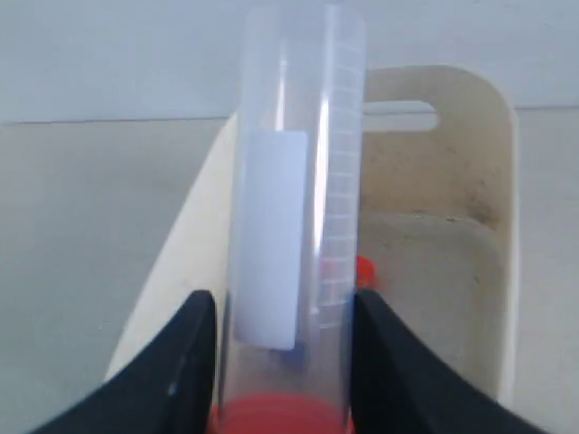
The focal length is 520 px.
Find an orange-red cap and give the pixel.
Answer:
[281, 429]

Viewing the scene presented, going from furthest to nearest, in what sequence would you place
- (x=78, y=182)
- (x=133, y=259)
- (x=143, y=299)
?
(x=78, y=182), (x=133, y=259), (x=143, y=299)

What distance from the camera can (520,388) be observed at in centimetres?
30.7

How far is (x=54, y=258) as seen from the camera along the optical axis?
0.543m

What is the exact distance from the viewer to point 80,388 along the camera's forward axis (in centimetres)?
43.5

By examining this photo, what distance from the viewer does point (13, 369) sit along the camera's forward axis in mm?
477

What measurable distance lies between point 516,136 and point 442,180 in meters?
0.116

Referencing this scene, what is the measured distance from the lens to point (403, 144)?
338mm

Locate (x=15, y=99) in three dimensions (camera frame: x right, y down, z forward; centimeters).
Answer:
(-36.2, -15.6, 67.8)

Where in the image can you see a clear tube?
(292,170)

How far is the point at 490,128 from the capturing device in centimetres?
27.8

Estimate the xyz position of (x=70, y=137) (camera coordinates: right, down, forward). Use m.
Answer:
(-0.283, -0.103, 0.667)

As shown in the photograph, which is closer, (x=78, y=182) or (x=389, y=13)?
(x=389, y=13)

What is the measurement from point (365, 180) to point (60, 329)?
31.2 cm

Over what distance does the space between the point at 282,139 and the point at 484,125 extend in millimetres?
210

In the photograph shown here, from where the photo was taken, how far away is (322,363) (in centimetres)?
10.8

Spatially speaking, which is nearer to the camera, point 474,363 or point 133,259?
point 474,363

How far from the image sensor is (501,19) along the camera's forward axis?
362mm

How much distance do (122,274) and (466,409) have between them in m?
0.454
